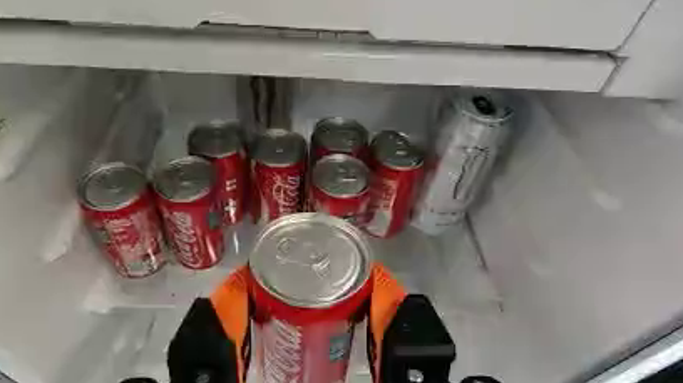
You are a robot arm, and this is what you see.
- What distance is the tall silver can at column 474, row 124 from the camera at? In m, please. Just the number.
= 0.337
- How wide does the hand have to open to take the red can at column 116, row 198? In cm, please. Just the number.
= 5.5
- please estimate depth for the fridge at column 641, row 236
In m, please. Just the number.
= 0.240
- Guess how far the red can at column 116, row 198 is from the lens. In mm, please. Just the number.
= 318
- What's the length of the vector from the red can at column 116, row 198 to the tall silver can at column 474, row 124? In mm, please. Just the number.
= 300
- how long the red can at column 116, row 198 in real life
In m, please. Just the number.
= 0.107
